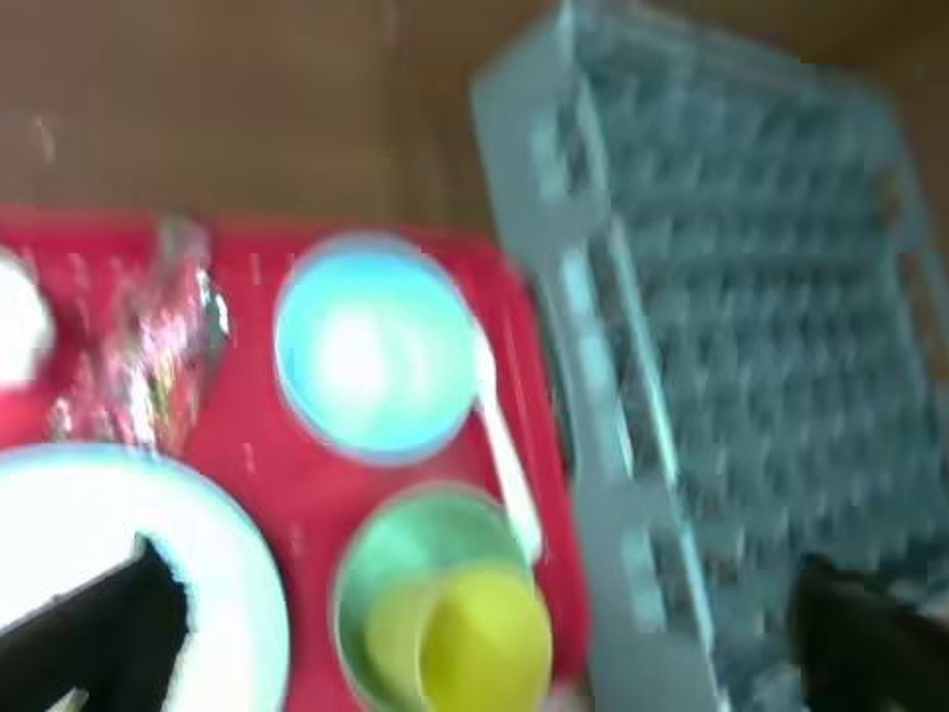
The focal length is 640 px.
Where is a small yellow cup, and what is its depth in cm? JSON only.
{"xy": [459, 651], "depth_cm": 32.9}
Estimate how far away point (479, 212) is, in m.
0.471
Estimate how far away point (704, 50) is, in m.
0.509
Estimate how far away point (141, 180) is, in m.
0.347
